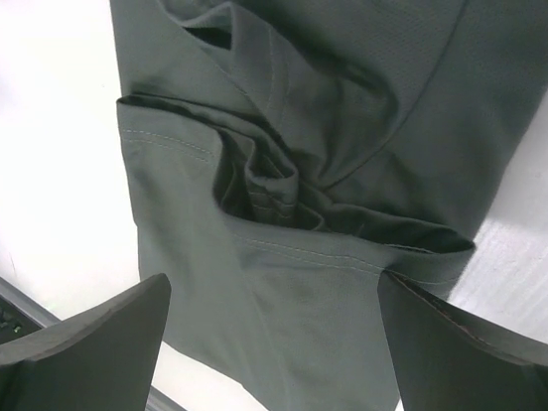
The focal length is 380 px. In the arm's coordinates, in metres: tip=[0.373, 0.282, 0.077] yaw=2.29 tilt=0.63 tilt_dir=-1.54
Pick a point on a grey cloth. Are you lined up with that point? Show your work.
Grey cloth: pixel (318, 146)
Where the gripper would land if lowered vertically: (297, 253)
Gap right in the picture ≈ -0.001 m
Gap up in the picture ≈ 0.042 m
Picture right, in the arm's axes = (cos(yaw), sin(yaw)) = (cos(2.29), sin(2.29)) = (-0.659, 0.752)
Picture up, in the arm's axes = (-sin(yaw), cos(yaw)) = (-0.752, -0.659)
Move = gap right × picture right + gap up × picture up = -0.001 × (-0.659, 0.752) + 0.042 × (-0.752, -0.659) = (-0.031, -0.028) m
Target = tip + move = (0.373, 0.282) + (-0.031, -0.028) = (0.342, 0.254) m
Distance to move = √((-0.031)² + (-0.028)²) = 0.042 m
Lined up (within 0.02 m)? 0.042 ≥ 0.02, so no
